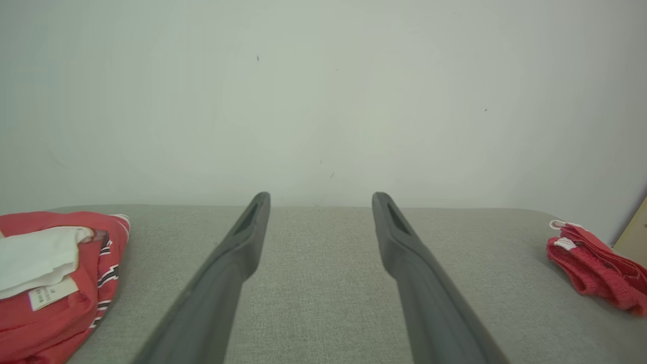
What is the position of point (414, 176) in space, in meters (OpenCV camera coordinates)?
(0.235, -0.015, 0.679)

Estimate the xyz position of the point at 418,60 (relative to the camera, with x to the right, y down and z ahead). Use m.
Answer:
(0.208, -0.267, 0.562)

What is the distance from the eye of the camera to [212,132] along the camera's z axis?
525 mm

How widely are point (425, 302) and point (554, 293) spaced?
0.383 m

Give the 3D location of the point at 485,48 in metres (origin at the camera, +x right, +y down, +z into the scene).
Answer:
(0.375, -0.308, 0.586)

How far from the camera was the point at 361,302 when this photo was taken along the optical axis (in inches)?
10.55

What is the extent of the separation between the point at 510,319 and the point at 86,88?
2.376ft

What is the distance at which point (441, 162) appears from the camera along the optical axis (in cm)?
68.2

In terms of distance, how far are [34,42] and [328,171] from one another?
1.950ft

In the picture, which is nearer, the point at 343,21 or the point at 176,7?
the point at 176,7

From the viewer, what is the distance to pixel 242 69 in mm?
492

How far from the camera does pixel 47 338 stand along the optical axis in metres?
0.170

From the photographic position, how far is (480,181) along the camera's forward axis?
736 millimetres

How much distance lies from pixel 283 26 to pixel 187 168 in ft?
1.136

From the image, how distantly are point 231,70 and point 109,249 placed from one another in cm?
37.5

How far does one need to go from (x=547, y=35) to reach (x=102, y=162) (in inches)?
41.20

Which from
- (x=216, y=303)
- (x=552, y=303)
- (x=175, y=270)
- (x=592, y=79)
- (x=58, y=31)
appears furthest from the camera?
(x=592, y=79)

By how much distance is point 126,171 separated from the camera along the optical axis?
51.6 centimetres

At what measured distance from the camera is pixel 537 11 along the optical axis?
1.893 ft

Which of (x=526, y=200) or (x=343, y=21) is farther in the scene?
(x=526, y=200)

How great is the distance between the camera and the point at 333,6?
48.3 centimetres

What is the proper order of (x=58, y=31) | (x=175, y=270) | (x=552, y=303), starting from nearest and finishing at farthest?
(x=175, y=270) < (x=552, y=303) < (x=58, y=31)

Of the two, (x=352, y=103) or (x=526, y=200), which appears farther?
(x=526, y=200)
